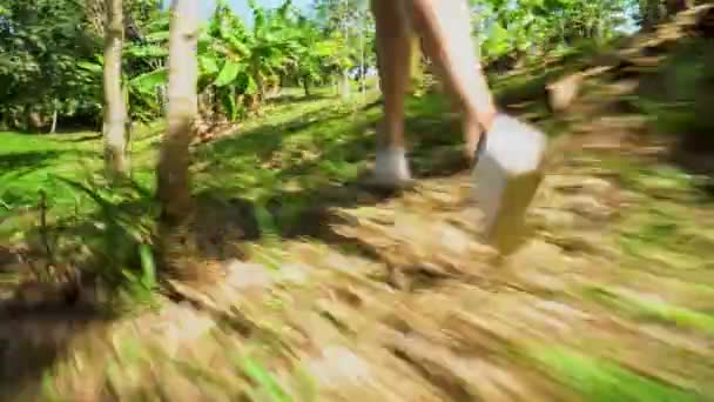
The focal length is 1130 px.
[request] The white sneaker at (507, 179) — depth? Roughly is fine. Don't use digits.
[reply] Two hundred eight centimetres.
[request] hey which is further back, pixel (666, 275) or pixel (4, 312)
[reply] Pixel (4, 312).
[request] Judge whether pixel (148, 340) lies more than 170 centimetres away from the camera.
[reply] Yes.
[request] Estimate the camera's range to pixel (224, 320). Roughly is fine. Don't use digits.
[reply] Two hundred twenty-one centimetres.
